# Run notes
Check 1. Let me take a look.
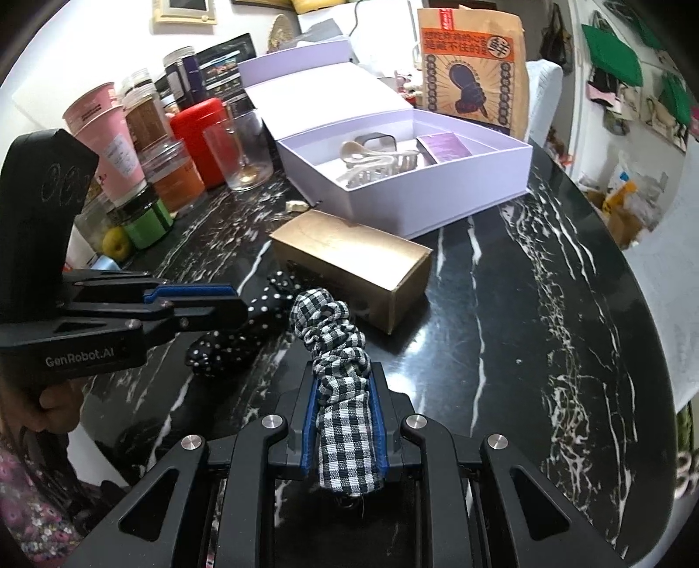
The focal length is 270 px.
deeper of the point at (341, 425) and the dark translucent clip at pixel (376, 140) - the dark translucent clip at pixel (376, 140)
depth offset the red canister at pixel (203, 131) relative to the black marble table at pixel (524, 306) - 0.122 meters
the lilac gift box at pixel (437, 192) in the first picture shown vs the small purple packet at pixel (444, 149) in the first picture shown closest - the lilac gift box
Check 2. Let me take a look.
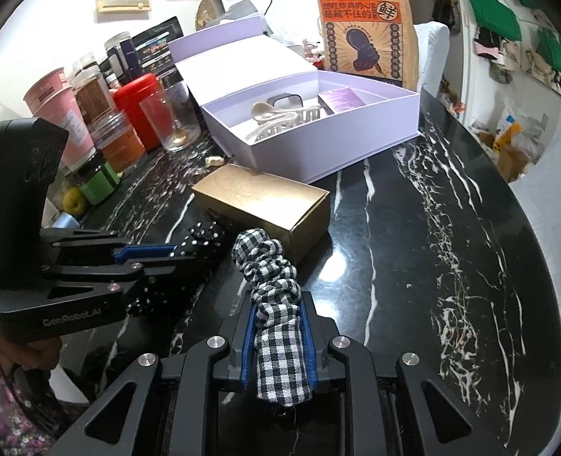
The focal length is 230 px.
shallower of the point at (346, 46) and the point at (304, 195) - the point at (304, 195)
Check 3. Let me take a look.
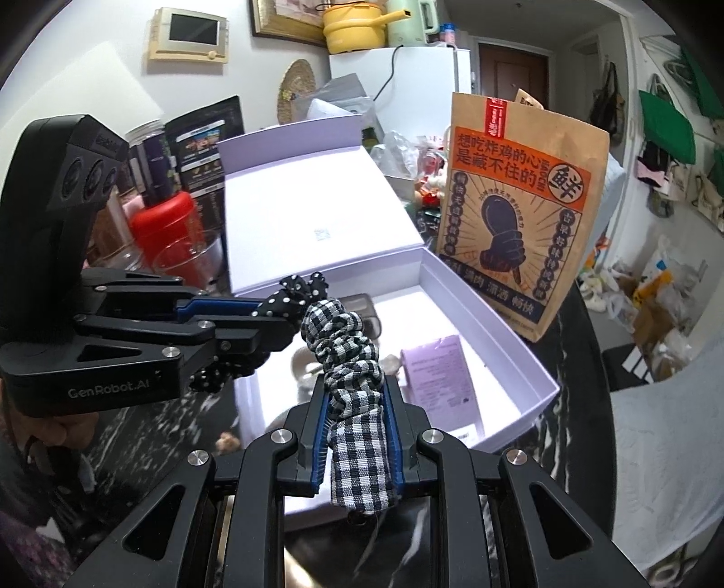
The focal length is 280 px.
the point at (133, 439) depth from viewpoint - 0.200 meters
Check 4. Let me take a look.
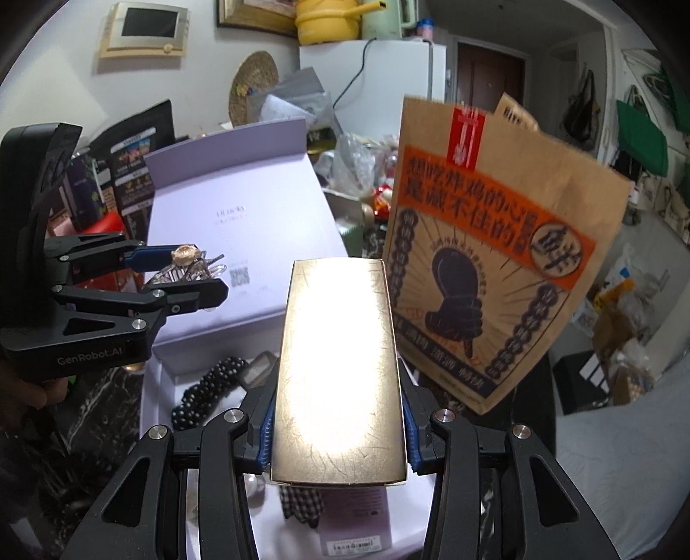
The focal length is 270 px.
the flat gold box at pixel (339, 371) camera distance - 0.092 meters
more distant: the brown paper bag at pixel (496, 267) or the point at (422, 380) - the point at (422, 380)
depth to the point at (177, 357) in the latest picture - 0.227 meters
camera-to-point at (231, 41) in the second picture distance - 0.394 meters
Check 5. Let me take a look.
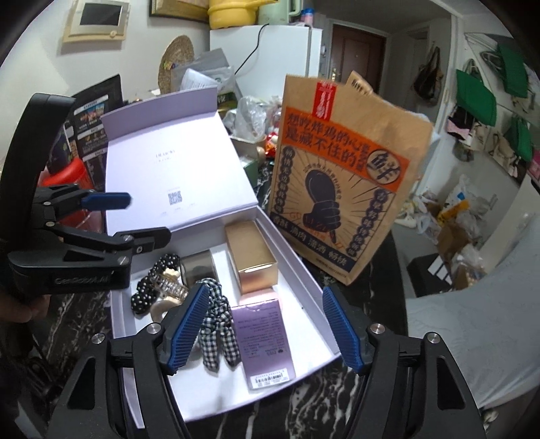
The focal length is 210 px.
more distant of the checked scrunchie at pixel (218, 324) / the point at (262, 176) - the point at (262, 176)
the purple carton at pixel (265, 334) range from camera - 0.188 meters
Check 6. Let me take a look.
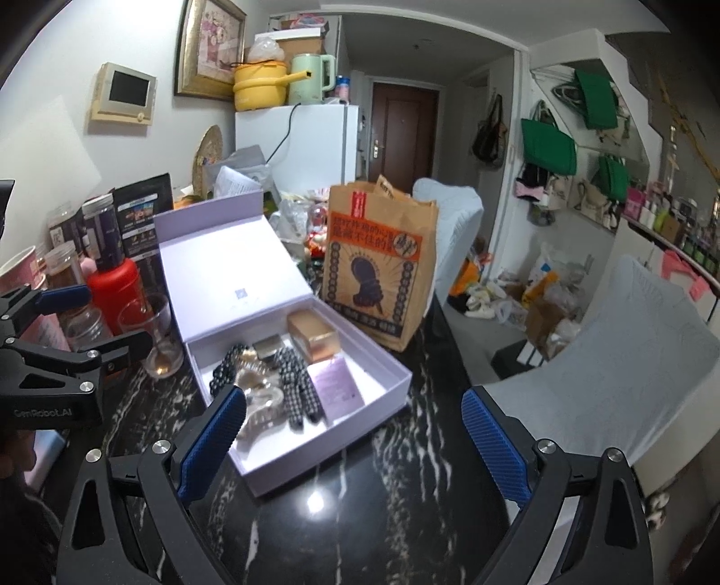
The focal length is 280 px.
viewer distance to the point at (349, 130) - 0.927 meters
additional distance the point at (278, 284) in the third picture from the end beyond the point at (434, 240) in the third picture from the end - 0.067 meters
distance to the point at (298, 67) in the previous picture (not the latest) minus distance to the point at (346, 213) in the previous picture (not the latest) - 0.471 meters
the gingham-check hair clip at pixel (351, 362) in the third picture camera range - 0.105 meters
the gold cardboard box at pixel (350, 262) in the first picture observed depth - 0.147 meters
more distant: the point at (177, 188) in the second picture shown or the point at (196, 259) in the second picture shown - the point at (177, 188) in the second picture shown
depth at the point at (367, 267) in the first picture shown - 0.143 meters
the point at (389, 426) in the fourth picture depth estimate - 0.079 meters
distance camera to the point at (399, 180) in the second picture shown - 0.192 meters
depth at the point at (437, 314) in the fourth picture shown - 0.206 meters
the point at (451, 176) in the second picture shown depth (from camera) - 0.183 meters
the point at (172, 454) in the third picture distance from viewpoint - 0.195 meters
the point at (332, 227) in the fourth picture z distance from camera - 0.281 meters
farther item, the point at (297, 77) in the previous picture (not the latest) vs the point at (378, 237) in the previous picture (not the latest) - the point at (378, 237) in the previous picture (not the latest)
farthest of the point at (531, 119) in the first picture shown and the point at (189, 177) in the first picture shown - the point at (531, 119) in the first picture shown
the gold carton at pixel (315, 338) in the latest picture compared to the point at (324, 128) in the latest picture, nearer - the gold carton at pixel (315, 338) in the latest picture
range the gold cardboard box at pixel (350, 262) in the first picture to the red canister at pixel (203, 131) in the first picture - 0.306 meters
